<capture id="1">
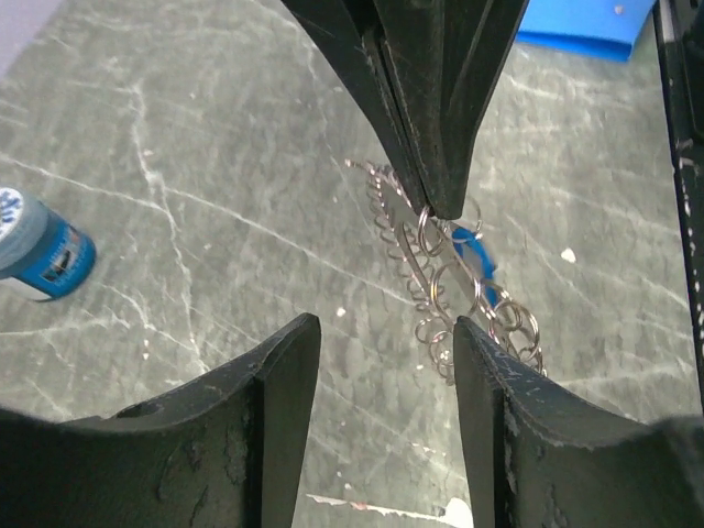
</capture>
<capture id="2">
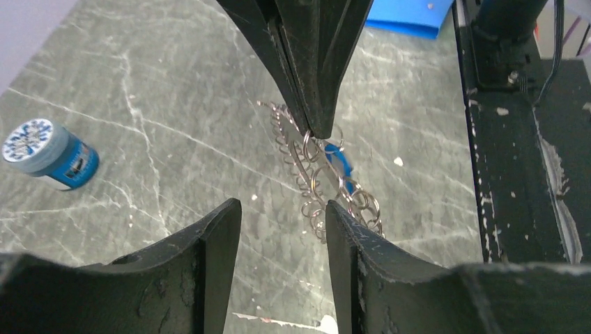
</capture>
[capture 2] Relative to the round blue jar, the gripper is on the right.
